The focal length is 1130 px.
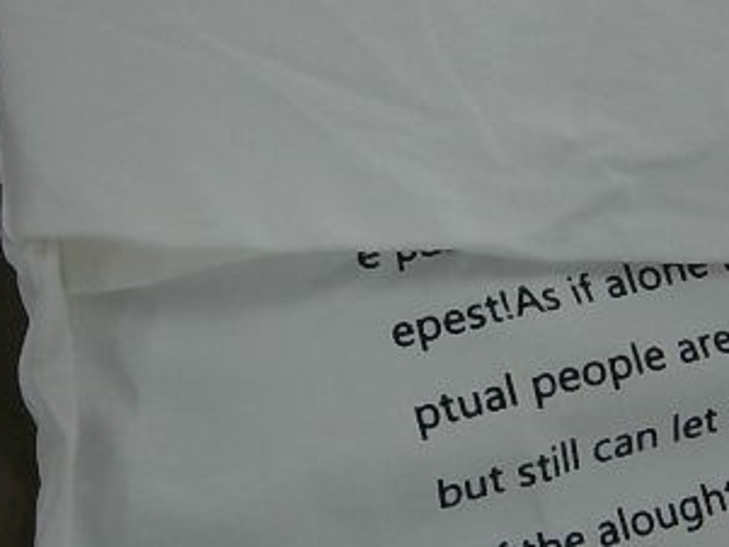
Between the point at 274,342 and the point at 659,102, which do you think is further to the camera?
the point at 659,102

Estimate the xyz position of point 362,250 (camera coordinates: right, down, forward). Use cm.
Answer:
(-0.1, -0.6, 30.2)

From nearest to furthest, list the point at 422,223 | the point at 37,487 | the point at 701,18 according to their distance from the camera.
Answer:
the point at 37,487 → the point at 422,223 → the point at 701,18

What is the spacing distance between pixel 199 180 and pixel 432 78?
70mm

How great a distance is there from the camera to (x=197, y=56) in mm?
298

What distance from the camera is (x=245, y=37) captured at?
0.985 ft

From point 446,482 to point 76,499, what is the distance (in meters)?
0.095

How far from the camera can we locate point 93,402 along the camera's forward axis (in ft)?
0.931

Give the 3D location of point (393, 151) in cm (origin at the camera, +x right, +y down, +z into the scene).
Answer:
(0.8, -3.3, 30.5)

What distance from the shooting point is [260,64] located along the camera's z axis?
0.300 metres

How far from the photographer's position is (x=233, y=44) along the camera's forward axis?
0.983ft

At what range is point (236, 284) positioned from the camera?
294 mm

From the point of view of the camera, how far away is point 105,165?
0.952 feet

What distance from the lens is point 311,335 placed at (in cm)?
29.7

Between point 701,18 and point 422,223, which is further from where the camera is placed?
point 701,18

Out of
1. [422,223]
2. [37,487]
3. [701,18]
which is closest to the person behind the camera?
[37,487]

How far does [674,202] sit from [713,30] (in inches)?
2.09

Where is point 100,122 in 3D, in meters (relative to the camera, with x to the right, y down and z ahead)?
(-0.068, -0.039, 0.291)

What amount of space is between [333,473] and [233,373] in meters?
0.037

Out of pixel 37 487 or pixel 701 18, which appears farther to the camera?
pixel 701 18

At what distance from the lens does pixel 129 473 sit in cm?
28.3

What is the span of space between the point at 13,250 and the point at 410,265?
0.103 m

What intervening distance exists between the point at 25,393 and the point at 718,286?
0.192m
